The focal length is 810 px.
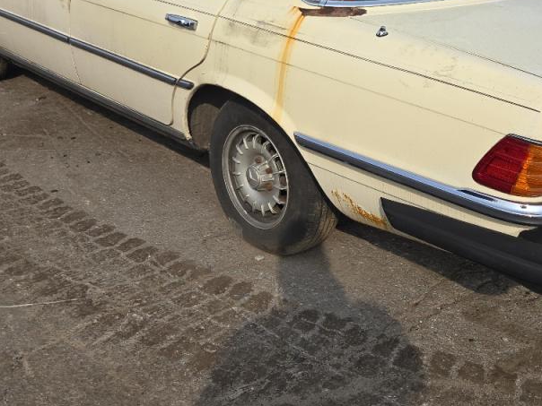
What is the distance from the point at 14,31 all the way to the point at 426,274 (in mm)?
3143

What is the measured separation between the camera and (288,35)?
3.15 meters

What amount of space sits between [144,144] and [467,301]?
8.09 ft

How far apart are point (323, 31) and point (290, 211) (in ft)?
2.72

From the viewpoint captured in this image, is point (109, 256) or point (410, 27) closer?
point (410, 27)

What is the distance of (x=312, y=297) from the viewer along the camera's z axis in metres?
3.44

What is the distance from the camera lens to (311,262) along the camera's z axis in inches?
146

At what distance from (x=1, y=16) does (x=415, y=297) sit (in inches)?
134

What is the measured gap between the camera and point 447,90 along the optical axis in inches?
103

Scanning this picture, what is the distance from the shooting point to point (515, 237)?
2.63m

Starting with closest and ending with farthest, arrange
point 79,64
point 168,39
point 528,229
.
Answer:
1. point 528,229
2. point 168,39
3. point 79,64

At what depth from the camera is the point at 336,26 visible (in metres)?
3.02

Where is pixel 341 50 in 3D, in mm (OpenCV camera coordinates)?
(258, -559, 2937)

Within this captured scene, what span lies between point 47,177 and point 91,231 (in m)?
0.79

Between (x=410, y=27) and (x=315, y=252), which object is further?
(x=315, y=252)

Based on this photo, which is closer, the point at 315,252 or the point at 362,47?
the point at 362,47

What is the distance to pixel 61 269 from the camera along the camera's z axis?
12.1 feet

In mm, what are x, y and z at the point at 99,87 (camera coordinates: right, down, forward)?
(-940, -639, 4507)

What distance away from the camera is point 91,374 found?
9.83 ft

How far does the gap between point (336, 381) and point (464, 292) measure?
0.84 m

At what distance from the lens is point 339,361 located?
9.96 ft

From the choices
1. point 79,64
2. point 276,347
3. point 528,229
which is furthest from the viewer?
point 79,64

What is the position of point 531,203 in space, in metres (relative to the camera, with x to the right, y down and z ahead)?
(0.83, 0.00, 2.55)
